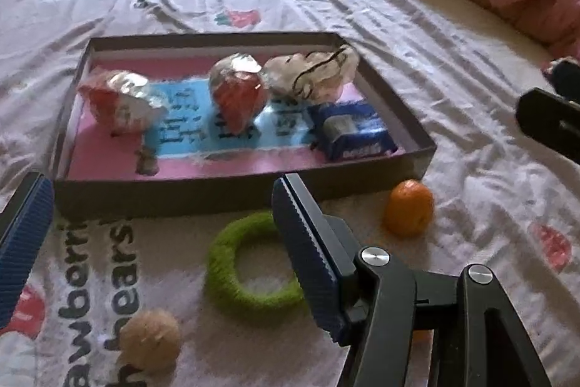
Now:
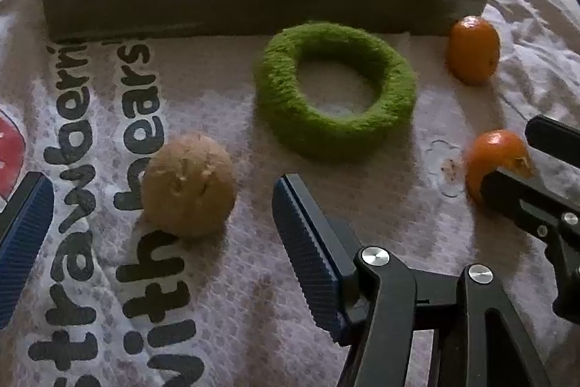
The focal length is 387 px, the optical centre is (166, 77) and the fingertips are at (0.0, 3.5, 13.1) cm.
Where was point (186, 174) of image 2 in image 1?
[145, 337]
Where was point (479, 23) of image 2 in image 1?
[415, 188]
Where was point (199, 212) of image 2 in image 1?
[155, 357]
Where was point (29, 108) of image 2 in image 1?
[46, 278]
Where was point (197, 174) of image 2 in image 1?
[152, 338]
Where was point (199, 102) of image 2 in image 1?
[166, 277]
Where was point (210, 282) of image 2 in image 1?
out of view
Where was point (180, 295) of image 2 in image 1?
out of view
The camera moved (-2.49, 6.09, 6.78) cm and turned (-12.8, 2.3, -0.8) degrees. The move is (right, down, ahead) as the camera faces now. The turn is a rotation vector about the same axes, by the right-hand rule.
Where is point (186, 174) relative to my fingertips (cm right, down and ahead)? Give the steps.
Match in image 1: (145, 337)
Lens distortion: too large to triangulate
Depth ≈ 11.8 cm
Right of the camera = (x − centre x) × depth / focal length = (186 − 166) × 11.8 / 387 = 0.6 cm
Down from the camera = (y − centre y) × depth / focal length = (174 − 77) × 11.8 / 387 = 3.0 cm
From the fingertips = (right, down, depth) − fingertips = (0.6, 3.0, 11.8) − (0.0, 3.5, 13.1) = (0.6, -0.5, -1.3) cm
Between the fingers? yes
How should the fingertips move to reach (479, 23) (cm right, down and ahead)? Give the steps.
Match in image 1: (415, 188)
Lens distortion: too large to triangulate
Depth ≈ 17.3 cm
Right of the camera ≈ 18.7 cm
Down from the camera ≈ -3.2 cm
From the fingertips = (right, down, depth) − fingertips = (18.7, -3.2, 17.3) − (0.0, 3.5, 13.1) = (18.7, -6.7, 4.2) cm
Between the fingers? no
